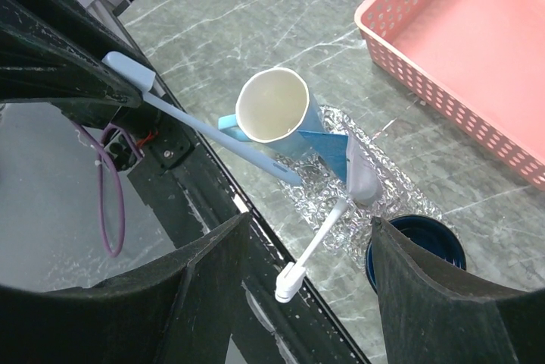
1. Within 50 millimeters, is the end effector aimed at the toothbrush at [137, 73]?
no
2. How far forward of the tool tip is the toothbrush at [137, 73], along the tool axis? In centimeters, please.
8.9 centimeters
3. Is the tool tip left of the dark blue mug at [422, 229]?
yes
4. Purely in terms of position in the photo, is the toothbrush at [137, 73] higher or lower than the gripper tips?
higher
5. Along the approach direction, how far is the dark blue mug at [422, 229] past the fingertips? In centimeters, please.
9.3 centimeters
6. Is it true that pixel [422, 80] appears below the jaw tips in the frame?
no
